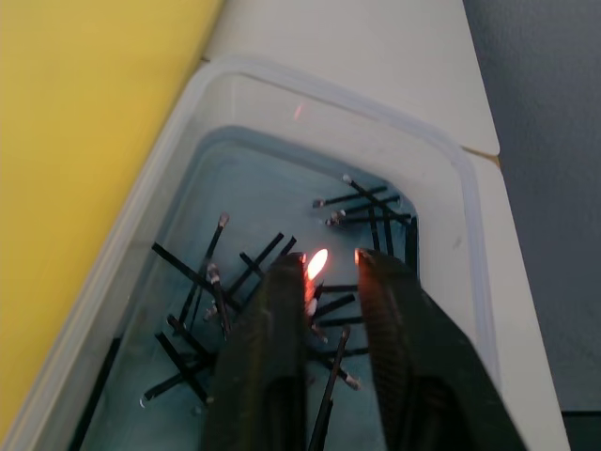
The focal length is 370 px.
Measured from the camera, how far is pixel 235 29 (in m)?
0.25

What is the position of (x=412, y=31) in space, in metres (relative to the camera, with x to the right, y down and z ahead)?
(0.111, -0.189, 0.353)

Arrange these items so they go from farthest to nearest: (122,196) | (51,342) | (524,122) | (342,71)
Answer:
1. (524,122)
2. (342,71)
3. (122,196)
4. (51,342)

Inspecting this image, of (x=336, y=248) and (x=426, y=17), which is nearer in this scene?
(x=336, y=248)

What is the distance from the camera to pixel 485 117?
1.076ft

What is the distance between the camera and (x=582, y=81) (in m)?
0.30

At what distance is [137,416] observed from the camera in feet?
0.42

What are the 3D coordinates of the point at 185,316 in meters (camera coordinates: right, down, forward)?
(-0.045, 0.036, 0.145)

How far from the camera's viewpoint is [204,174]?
0.18 metres

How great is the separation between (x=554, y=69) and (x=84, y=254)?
1.320 feet

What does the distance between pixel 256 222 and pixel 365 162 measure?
0.08 metres

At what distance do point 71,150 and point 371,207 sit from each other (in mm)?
146

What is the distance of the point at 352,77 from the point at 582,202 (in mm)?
206

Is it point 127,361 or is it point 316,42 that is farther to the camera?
point 316,42

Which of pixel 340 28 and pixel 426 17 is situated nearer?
pixel 340 28

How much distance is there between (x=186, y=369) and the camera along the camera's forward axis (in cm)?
13.5

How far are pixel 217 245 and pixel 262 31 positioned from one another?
0.18 m

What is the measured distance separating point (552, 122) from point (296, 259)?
340 mm

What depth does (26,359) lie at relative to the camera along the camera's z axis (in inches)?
4.66

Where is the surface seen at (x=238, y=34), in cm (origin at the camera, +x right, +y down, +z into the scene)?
(-4.2, -13.3, 25.4)

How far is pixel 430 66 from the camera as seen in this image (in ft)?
1.10

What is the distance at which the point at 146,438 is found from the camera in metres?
0.12

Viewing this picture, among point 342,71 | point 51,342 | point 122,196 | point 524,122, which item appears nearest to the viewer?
point 51,342
